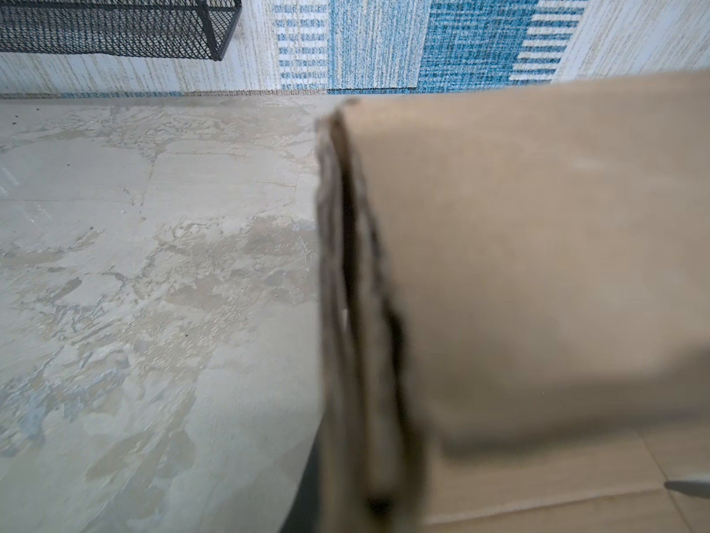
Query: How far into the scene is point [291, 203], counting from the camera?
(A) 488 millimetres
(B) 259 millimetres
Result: B
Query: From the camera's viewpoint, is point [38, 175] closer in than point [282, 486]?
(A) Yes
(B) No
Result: B
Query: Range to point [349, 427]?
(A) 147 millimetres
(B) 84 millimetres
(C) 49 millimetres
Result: B
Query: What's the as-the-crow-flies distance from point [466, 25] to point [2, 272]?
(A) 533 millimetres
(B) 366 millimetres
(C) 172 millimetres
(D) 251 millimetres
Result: A
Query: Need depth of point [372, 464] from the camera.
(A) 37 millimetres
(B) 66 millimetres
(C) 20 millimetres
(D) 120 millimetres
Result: D
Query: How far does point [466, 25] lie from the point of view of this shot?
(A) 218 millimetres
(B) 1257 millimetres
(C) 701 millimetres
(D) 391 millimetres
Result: D
